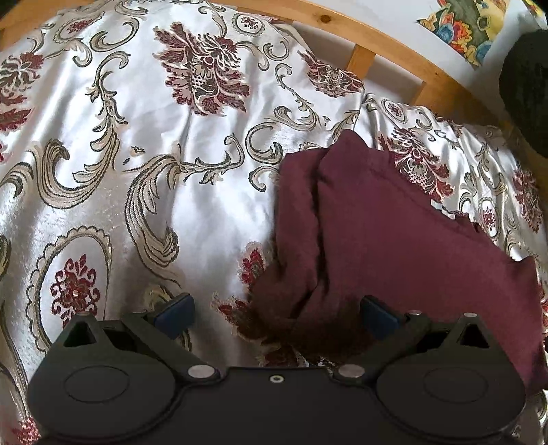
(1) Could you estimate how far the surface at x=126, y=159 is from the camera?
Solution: Close to 16.0 centimetres.
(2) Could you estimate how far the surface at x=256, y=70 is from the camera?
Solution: Close to 33.7 centimetres.
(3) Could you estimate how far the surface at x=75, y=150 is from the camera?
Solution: Close to 14.3 centimetres.
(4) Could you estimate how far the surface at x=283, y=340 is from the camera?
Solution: Close to 15.6 centimetres.
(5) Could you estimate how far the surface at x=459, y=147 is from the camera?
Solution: Close to 39.5 centimetres.
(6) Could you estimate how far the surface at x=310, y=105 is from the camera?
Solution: Close to 36.2 centimetres.
